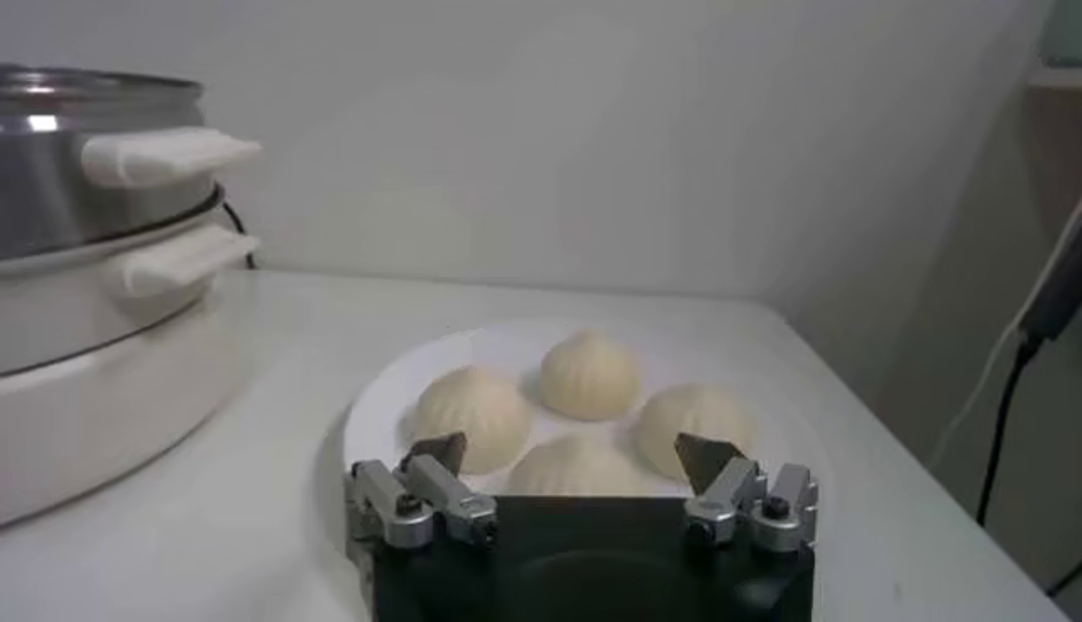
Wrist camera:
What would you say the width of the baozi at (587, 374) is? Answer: Around 3.0 in.
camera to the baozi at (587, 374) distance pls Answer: Around 15.9 in.
